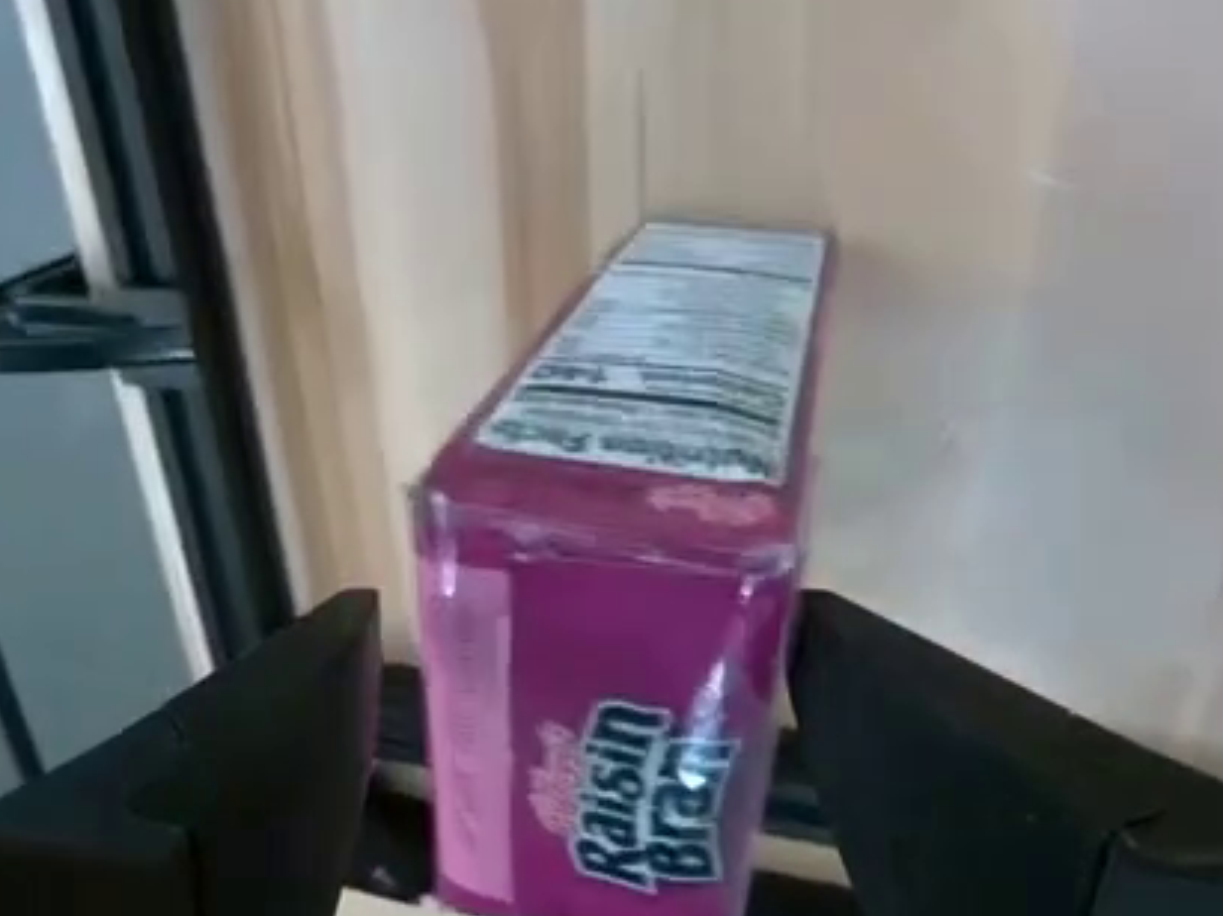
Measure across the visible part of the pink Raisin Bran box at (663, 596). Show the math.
Actual span ≈ 3.6 cm
Edges: (419, 575), (796, 608)
Span in the image = sqrt((796 - 419)^2 + (608 - 575)^2) = 378 px
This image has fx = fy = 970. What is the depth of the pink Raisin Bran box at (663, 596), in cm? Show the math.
Distance from the camera = focal length * actual span / span in the image = 970 * 3.6 / 378 = 9.2 cm
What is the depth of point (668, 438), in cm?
10.2
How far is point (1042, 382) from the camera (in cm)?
18.3
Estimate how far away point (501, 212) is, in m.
0.202
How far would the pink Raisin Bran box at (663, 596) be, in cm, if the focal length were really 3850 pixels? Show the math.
Distance from the camera = focal length * actual span / span in the image = 3850 * 3.6 / 378 = 36.7 cm
